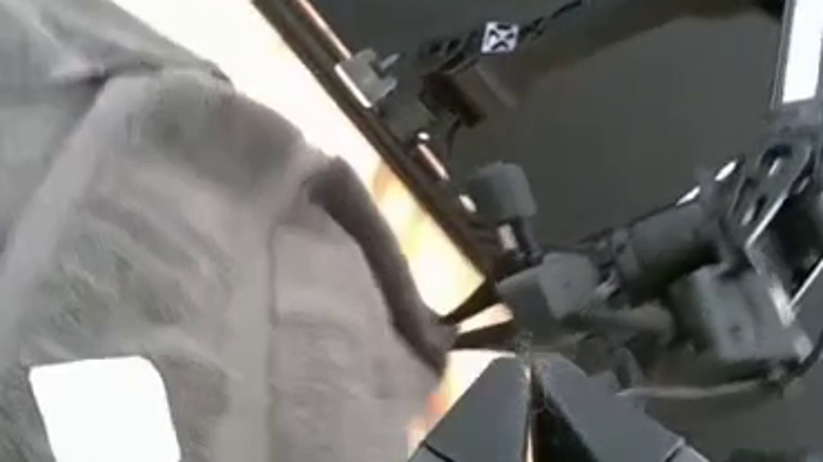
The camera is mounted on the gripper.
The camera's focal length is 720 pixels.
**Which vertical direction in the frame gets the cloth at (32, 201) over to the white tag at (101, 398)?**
down

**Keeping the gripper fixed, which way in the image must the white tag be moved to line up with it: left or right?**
right

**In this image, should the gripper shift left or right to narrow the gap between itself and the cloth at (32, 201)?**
left

